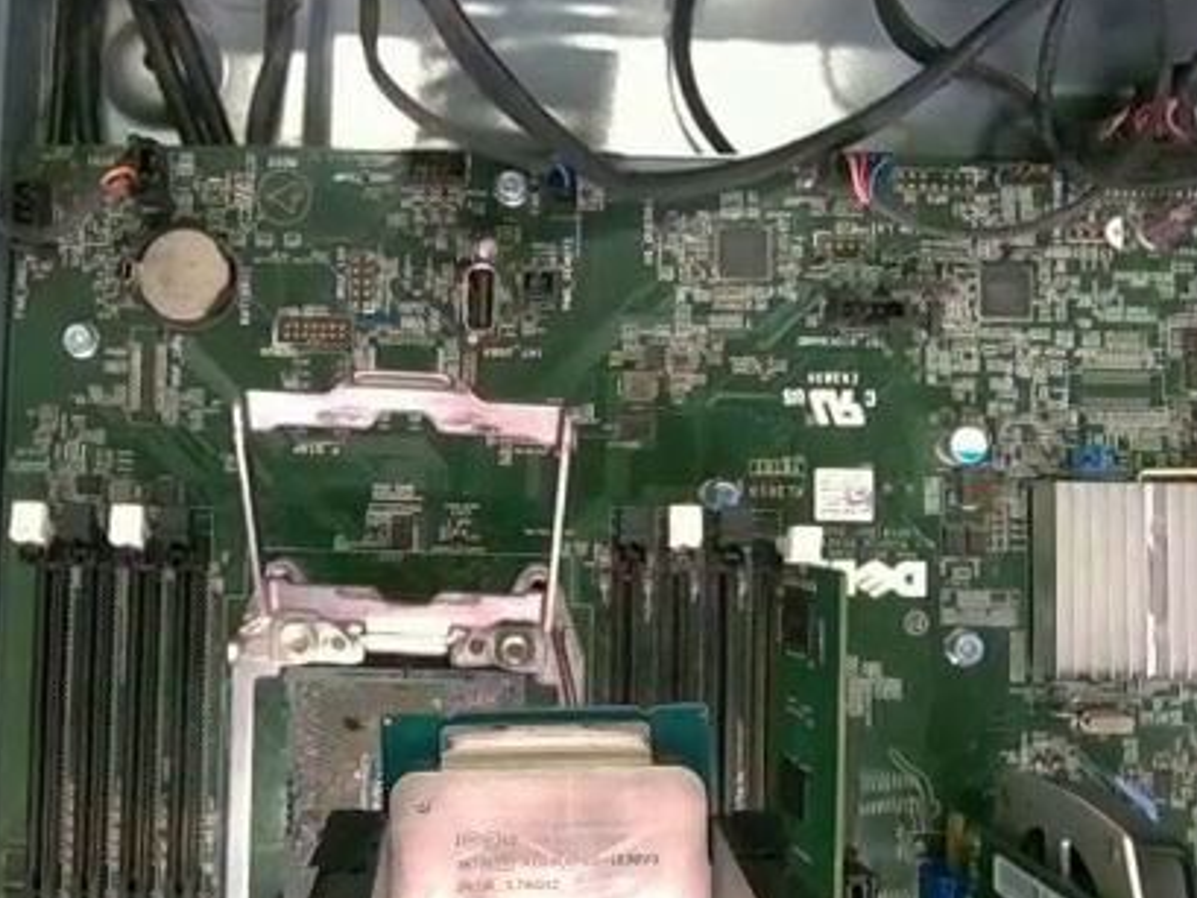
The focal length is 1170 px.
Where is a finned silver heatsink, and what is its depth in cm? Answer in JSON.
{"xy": [1148, 571], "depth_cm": 24.2}
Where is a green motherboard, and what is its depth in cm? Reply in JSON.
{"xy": [797, 375], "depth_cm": 25.5}
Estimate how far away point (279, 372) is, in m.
0.26
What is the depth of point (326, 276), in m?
0.26
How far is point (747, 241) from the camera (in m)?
0.26
